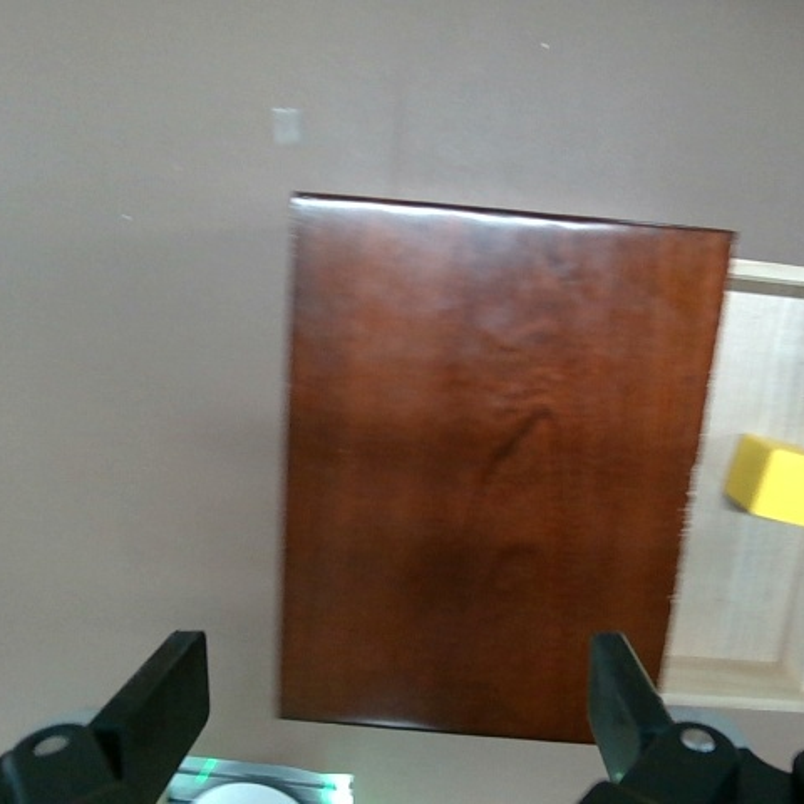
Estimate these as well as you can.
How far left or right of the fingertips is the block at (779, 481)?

Around 242 mm right.

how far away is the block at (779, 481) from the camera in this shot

The depth is 442 mm.

